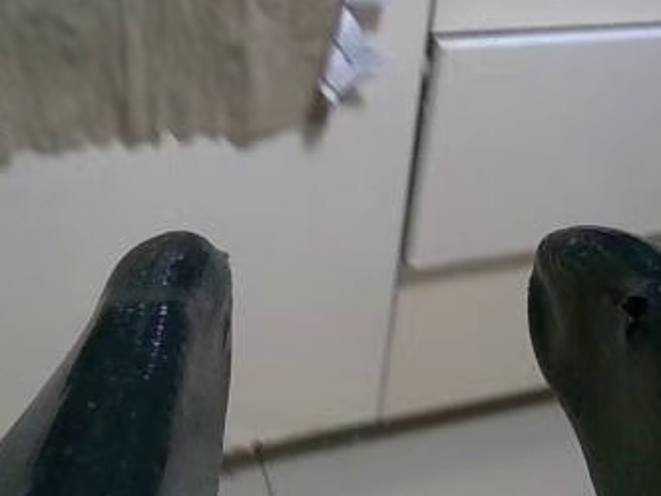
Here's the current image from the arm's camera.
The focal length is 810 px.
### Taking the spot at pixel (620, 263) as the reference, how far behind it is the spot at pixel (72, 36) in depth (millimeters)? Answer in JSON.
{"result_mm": 548}

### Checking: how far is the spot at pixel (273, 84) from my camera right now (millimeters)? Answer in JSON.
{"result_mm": 717}

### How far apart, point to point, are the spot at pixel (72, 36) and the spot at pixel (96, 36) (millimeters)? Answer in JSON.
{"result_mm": 19}

